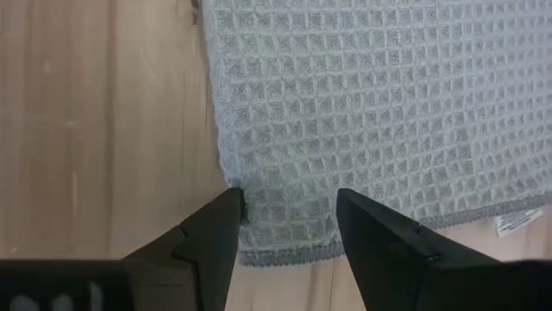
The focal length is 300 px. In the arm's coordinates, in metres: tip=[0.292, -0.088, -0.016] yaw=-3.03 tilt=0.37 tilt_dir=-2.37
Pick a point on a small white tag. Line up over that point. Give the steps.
Small white tag: at (517, 221)
Where the gripper would land: (288, 198)
Offset right in the image: about 0.123 m
Offset up in the image: about -0.023 m
Image right, in the arm's axes = (cos(yaw), sin(yaw)) = (cos(-3.03), sin(-3.03)) = (-0.994, -0.111)
Image up, in the arm's axes = (-sin(yaw), cos(yaw)) = (0.111, -0.994)
Move = offset right * image right + offset up * image up = 0.123 * (-0.994, -0.111) + (-0.023) * (0.111, -0.994) = (-0.125, 0.009) m
Target = tip + move = (0.292, -0.088) + (-0.125, 0.009) = (0.167, -0.079) m
Distance to move = sqrt((-0.125)^2 + 0.009^2) = 0.125 m
Lined up before moving (within 0.02 m)? 0.125 >= 0.02, so no
